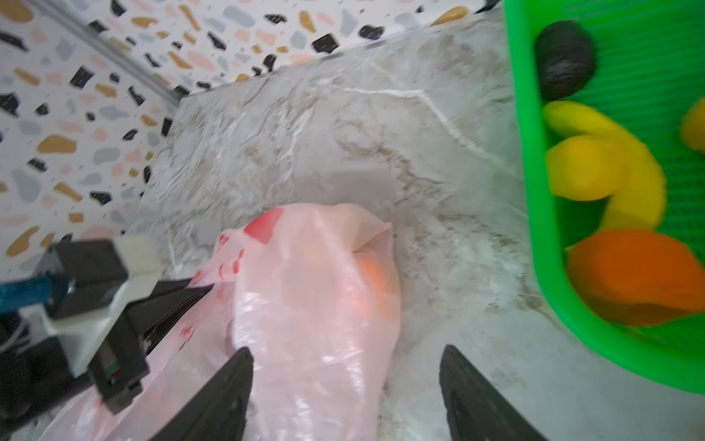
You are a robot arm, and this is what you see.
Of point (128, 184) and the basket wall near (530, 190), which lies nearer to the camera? That's the basket wall near (530, 190).
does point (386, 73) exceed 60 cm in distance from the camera no
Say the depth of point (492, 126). 31.1 cm from the camera.
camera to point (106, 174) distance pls 62.9 cm or so.
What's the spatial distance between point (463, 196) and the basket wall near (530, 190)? I get 11.5 cm.
